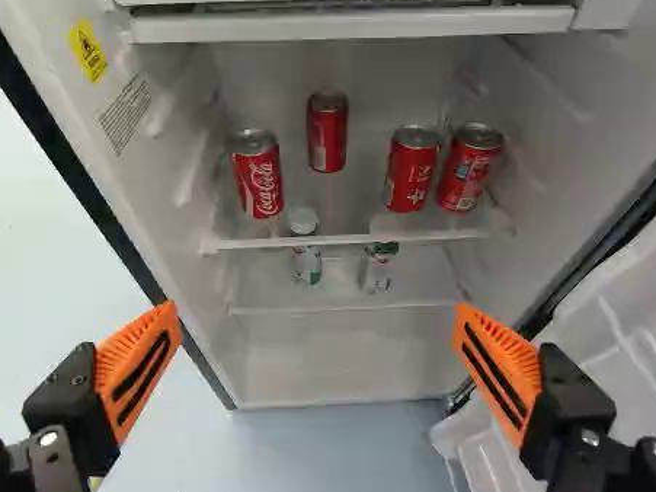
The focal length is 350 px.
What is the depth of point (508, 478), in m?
0.407
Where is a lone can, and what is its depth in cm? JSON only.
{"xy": [258, 176], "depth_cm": 40.7}
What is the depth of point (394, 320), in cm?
71.8
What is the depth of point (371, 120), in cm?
60.7
